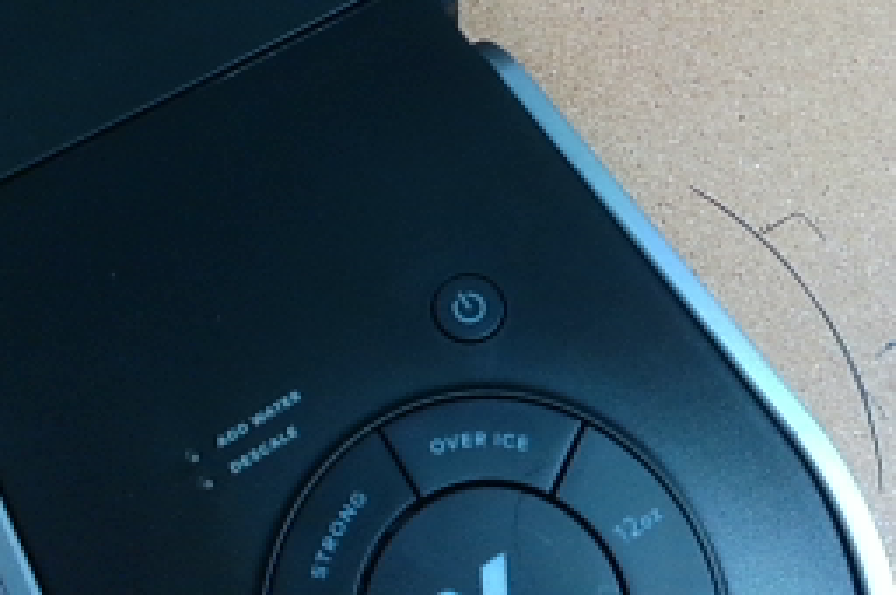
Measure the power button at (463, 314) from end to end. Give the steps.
Actual span: about 1.1 cm
Opposite edges: (445, 333), (492, 286)
Apparent span = sqrt((492 - 445)^2 + (333 - 286)^2) = 66 px
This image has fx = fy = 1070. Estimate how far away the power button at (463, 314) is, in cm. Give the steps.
Distance = focal length * actual span / apparent span = 1070 * 1.1 / 66 = 17.8 cm
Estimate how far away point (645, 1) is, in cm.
58.7
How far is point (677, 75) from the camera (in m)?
0.565
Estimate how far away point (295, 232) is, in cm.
18.7
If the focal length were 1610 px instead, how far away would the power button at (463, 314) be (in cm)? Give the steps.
Distance = focal length * actual span / apparent span = 1610 * 1.1 / 66 = 26.8 cm
